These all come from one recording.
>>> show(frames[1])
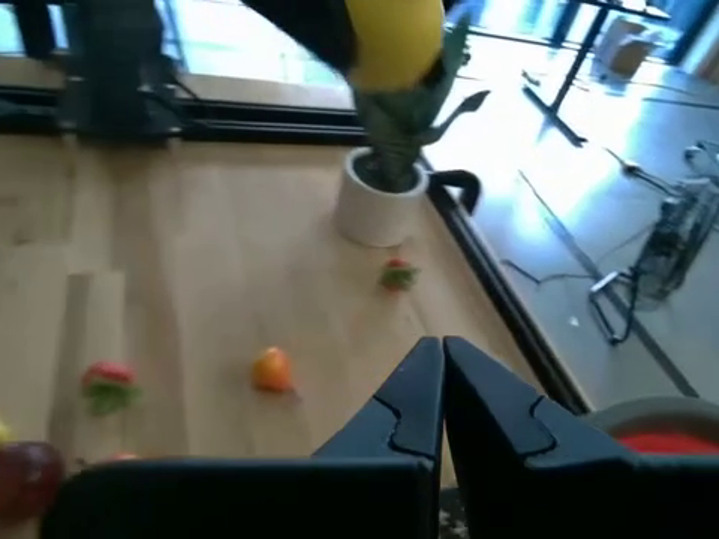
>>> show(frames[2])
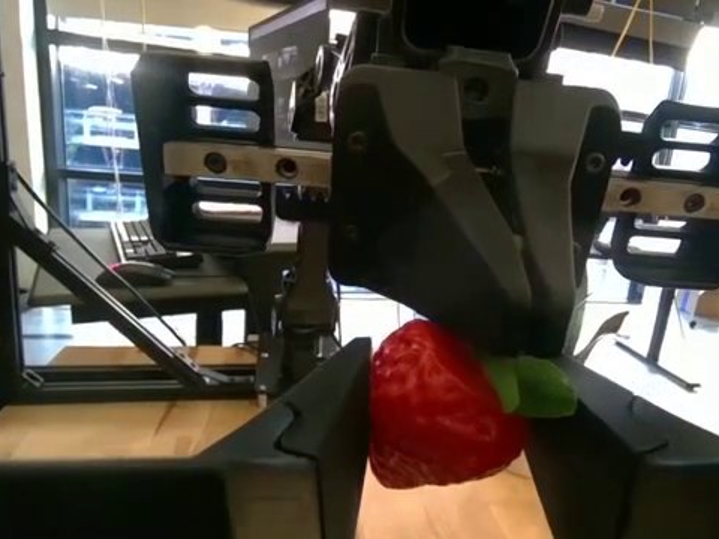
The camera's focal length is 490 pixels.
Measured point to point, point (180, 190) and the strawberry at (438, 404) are 106 mm apart.
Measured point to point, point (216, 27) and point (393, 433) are 3688 mm apart.
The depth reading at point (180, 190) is 149 mm.
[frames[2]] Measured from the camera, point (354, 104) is 118 mm away.
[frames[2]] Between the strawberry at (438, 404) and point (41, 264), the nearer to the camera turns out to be the strawberry at (438, 404).
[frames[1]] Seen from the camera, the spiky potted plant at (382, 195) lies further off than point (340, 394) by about 92 mm.
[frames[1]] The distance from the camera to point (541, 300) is 1828 mm.
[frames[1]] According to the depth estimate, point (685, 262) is 1720 mm from the camera.
